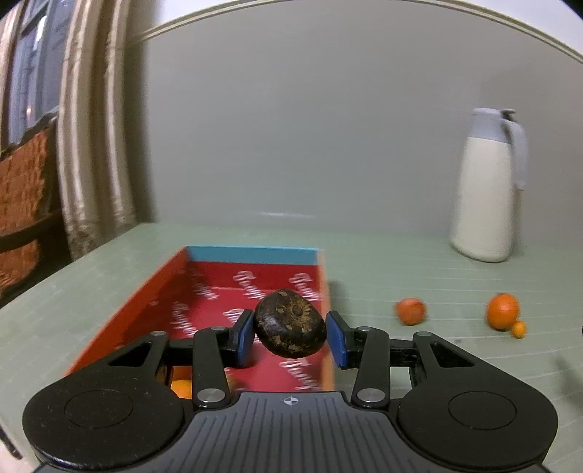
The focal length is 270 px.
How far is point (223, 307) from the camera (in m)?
0.303
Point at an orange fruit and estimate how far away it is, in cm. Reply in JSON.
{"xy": [503, 311], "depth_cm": 22.4}
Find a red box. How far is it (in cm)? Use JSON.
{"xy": [203, 288], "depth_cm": 33.8}
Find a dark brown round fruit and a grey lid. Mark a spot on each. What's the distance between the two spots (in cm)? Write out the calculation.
Dark brown round fruit: pixel (290, 327), depth ≈ 12.7 cm
Grey lid: pixel (486, 125), depth ≈ 32.9 cm
Difference across the image ≈ 40.8 cm
Depth difference = 32.9 - 12.7 = 20.2 cm
Straight-line distance = √(difference across the image² + depth difference²) = √(40.8² + 20.2²) = 45.5 cm
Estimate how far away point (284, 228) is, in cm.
61.0
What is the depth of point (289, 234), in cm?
54.6
